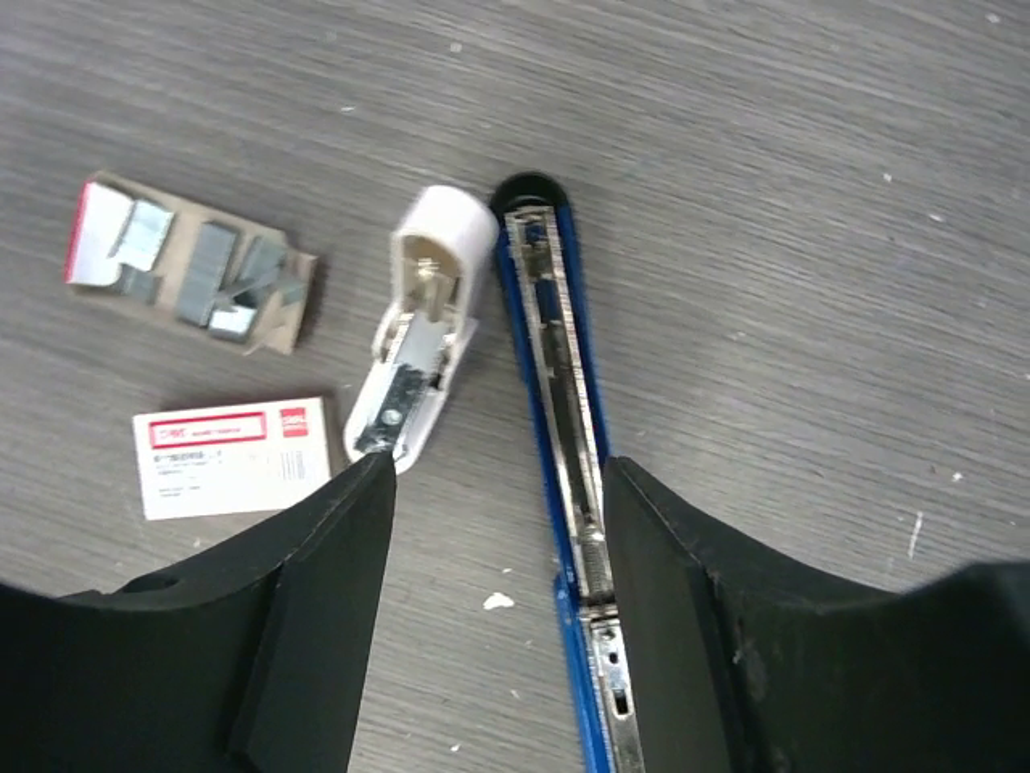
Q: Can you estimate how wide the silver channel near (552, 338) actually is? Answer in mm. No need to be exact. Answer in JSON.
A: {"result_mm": 14}
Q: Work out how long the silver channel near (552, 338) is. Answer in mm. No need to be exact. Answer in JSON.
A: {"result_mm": 128}
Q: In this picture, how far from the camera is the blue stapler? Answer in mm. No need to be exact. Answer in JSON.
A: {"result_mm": 193}
